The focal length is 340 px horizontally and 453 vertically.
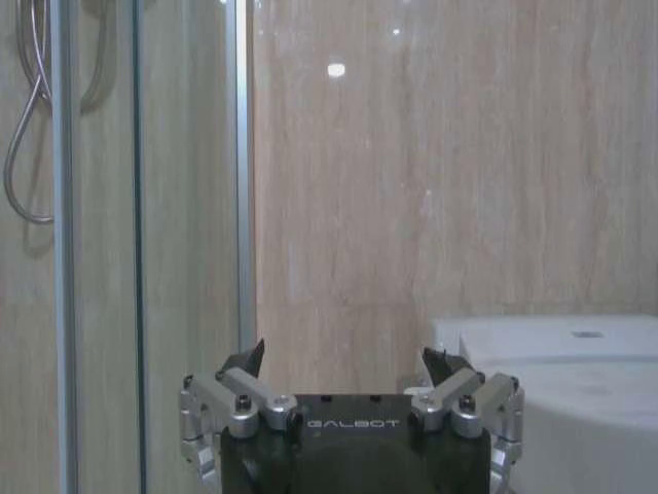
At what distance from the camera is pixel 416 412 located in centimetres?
13.2

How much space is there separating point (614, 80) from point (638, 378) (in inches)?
22.00

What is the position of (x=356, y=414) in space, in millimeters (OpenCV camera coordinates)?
(9, 50, 136)

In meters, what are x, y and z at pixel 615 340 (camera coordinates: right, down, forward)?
(0.415, 0.095, 0.483)

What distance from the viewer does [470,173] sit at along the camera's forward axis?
0.736m

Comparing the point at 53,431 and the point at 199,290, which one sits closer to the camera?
the point at 199,290

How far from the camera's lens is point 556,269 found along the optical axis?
0.728 meters

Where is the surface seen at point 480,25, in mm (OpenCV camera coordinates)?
(332, -389, 741)

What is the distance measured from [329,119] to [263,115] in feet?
0.508

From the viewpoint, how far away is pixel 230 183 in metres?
0.734

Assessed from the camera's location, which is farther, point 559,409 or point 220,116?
point 220,116

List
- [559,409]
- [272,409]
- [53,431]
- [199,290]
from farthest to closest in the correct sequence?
[53,431] → [199,290] → [559,409] → [272,409]

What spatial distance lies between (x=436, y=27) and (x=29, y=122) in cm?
95.3

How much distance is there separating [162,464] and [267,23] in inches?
27.79

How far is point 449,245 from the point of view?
0.741m

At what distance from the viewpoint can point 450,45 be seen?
74.4 cm

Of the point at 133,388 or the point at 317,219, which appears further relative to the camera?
the point at 317,219

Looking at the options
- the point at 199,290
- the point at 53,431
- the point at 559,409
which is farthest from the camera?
the point at 53,431

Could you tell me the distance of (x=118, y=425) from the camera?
0.364 meters

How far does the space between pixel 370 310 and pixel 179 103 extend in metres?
0.563

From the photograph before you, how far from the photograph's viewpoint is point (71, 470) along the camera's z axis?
31.5 centimetres

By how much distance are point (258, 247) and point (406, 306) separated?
13.92 inches

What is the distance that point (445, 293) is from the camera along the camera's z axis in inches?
29.22
